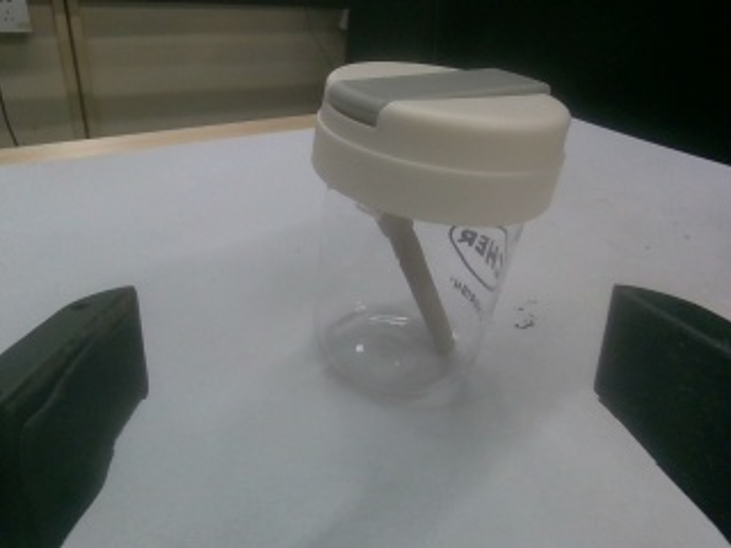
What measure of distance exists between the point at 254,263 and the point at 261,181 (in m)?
0.114

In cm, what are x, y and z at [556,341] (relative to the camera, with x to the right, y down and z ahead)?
(9.3, 3.3, 25.1)

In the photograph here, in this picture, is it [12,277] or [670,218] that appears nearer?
[12,277]

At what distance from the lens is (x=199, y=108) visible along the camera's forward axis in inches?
60.79

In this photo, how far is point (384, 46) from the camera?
1458mm

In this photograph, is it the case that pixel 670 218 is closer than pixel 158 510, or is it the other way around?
pixel 158 510

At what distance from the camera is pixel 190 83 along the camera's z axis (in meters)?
1.482

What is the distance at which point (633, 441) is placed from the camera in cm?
20.3

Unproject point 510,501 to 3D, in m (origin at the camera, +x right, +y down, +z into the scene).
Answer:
(0.049, 0.077, 0.172)

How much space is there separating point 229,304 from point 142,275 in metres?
0.052

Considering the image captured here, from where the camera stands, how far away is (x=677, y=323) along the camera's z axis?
8.1 cm

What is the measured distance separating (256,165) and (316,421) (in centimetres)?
25.8

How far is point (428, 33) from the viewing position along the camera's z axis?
4.284 feet

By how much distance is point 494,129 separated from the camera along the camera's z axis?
13.4cm

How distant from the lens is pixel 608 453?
196 mm

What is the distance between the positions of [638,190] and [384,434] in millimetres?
372

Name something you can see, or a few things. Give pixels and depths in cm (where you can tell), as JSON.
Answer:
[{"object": "beige stick", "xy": [416, 281], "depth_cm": 16.2}, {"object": "grey band", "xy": [435, 87]}, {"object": "cream-white lid", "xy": [442, 135], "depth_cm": 13.3}]
